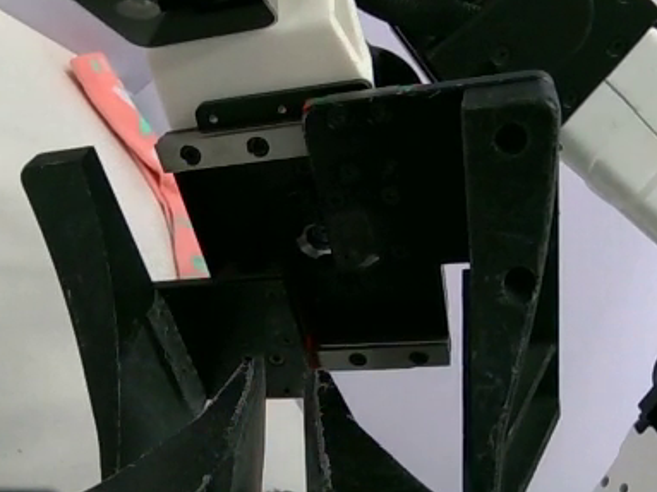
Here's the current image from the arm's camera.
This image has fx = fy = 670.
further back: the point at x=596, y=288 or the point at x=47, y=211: the point at x=596, y=288
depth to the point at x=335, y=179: 18.0 cm
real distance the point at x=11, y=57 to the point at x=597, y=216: 61.7 cm
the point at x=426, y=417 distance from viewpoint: 75.9 cm
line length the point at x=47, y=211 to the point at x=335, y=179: 7.8 cm
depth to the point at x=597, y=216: 72.6 cm
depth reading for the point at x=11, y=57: 65.3 cm
